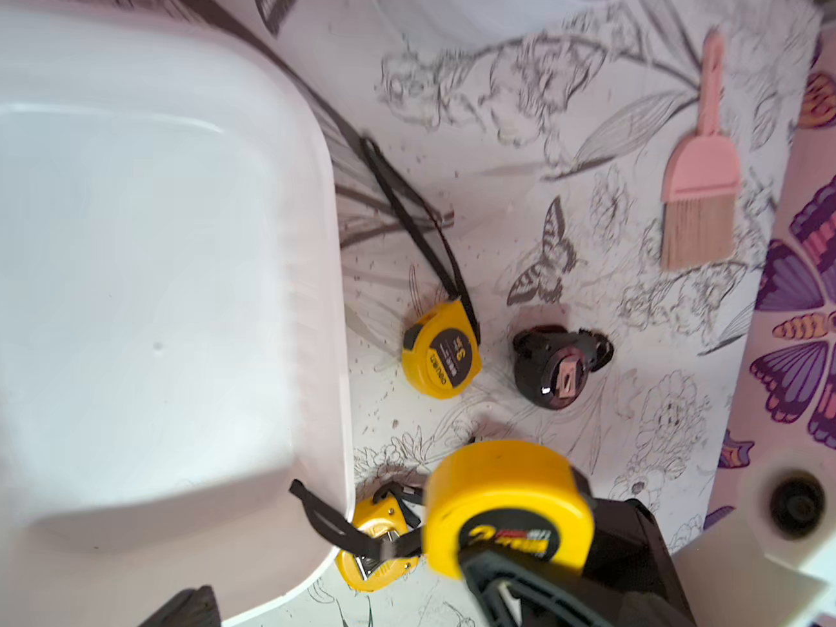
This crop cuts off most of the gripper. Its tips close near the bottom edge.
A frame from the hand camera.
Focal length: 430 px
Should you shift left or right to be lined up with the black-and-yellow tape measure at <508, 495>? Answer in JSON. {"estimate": "right"}
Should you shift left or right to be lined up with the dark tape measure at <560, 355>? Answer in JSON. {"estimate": "right"}
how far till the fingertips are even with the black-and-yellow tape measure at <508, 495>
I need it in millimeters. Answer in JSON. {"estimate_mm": 42}
